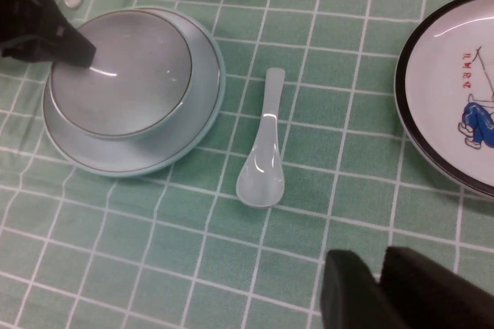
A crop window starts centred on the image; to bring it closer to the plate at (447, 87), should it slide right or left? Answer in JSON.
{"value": "right"}

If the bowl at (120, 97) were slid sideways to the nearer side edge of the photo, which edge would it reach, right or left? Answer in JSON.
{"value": "left"}

